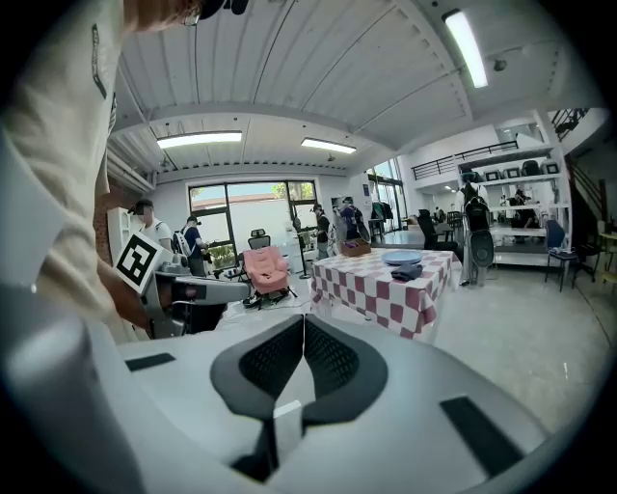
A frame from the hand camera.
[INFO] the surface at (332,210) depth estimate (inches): 172.6
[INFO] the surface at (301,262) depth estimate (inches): 141.7
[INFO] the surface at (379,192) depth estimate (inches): 212.9
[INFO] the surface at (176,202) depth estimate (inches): 102.4
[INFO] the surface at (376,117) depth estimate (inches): 76.6
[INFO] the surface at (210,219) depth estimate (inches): 127.2
